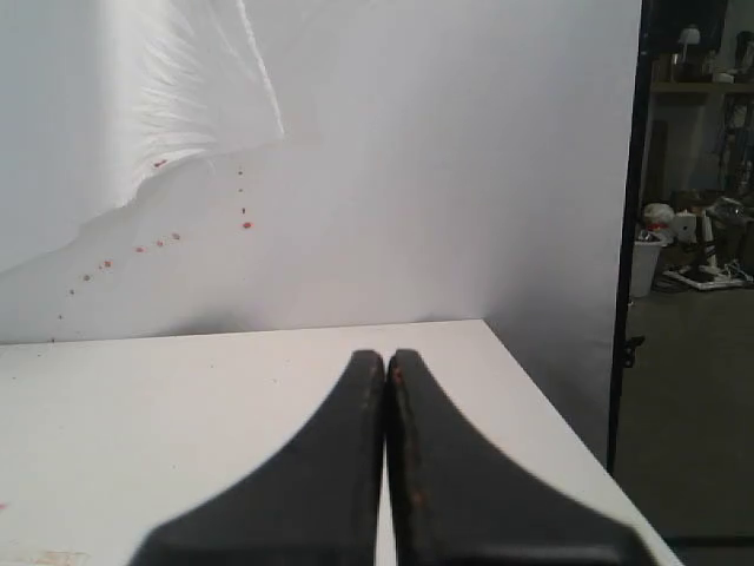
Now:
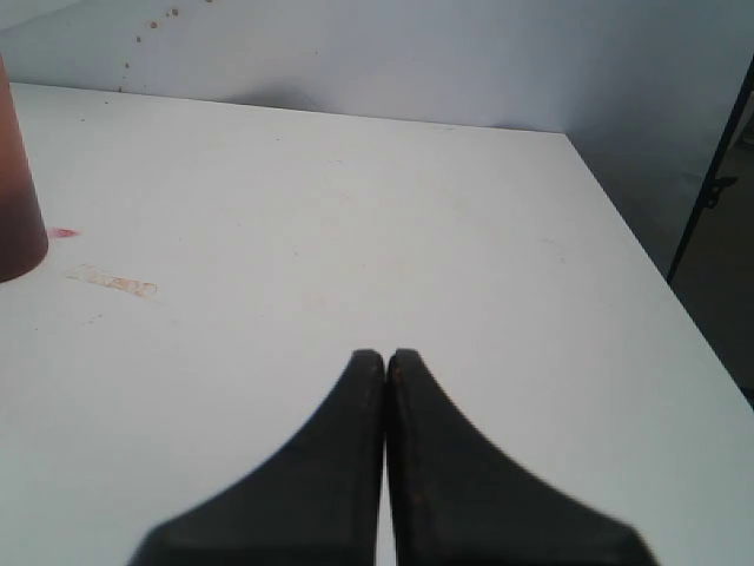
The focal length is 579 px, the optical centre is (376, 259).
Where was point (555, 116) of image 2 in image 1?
[471, 305]
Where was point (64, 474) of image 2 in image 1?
out of view
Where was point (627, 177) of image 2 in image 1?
[546, 351]
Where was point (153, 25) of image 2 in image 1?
[86, 278]
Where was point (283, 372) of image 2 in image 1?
out of view
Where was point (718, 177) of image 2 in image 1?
[627, 339]
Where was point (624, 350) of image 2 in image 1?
hidden
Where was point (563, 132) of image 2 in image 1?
[480, 318]
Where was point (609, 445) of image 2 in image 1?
out of view
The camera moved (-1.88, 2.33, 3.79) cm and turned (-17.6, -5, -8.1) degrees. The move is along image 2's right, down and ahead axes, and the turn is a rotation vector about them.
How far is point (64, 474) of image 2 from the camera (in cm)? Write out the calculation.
In image 1: out of view, so can't triangulate
Depth ≈ 28.3 cm
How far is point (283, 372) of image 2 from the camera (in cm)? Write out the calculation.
In image 1: out of view, so can't triangulate
Depth ≈ 35.1 cm
